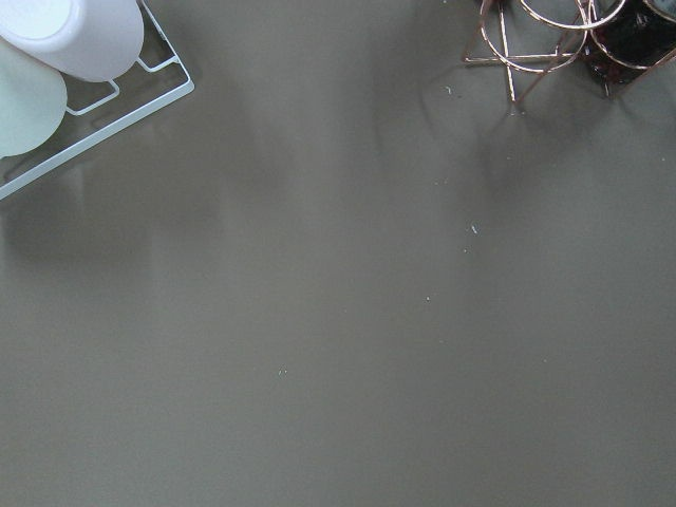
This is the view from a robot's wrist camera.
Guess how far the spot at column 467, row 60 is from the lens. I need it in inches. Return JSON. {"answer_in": 17}
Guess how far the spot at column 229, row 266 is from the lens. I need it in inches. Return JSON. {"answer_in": 16}
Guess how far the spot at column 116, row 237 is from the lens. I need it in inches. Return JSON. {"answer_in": 16}
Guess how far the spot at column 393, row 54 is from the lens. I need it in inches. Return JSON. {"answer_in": 18}
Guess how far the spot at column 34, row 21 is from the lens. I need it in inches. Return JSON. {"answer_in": 11}
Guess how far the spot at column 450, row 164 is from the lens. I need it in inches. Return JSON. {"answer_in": 17}
